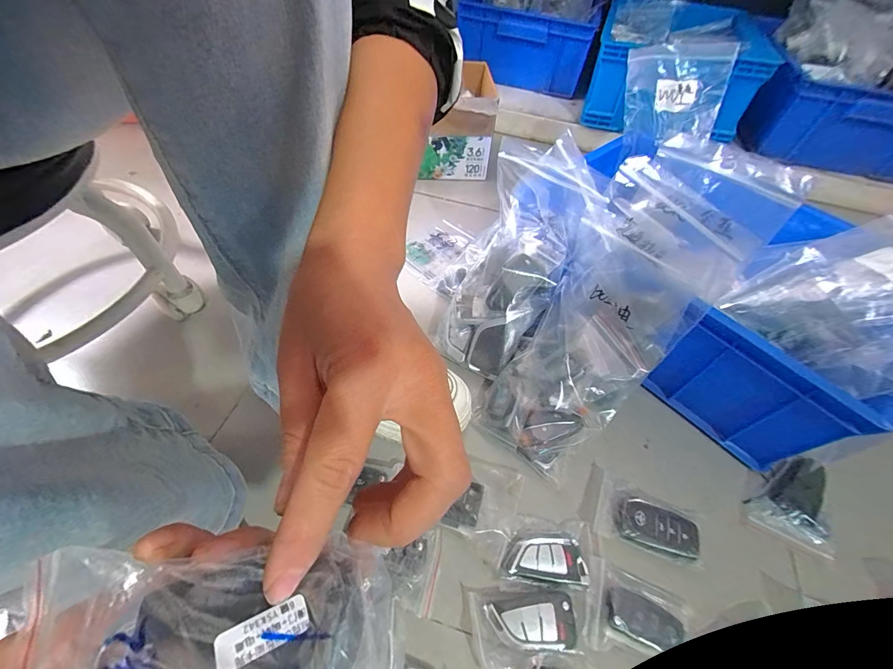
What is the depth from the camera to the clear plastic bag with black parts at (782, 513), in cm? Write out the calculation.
Opposite edges: (807, 456), (807, 550)
Physical size parallel to the image plane: about 9.5 cm
Size in the image = 550 - 456 = 94 px
Focal length: about 370 px
Depth = focal length * physical size / size in the image = 370 * 9.5 / 94 = 37.4 cm
